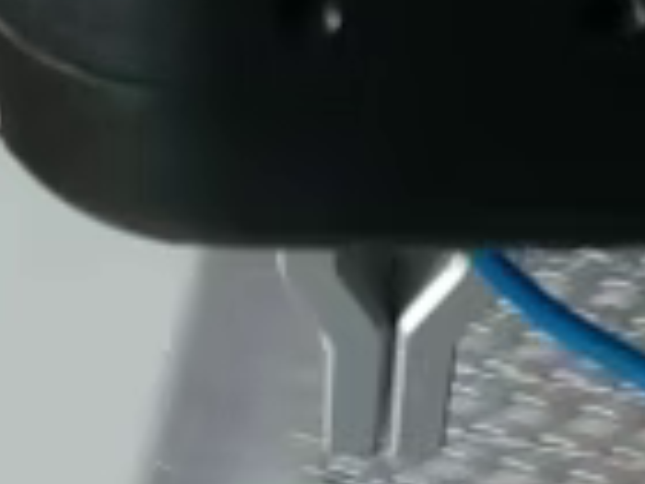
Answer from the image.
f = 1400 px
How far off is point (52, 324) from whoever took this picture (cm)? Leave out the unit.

47

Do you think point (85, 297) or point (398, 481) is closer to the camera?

point (398, 481)

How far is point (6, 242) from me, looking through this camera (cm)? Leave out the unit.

50

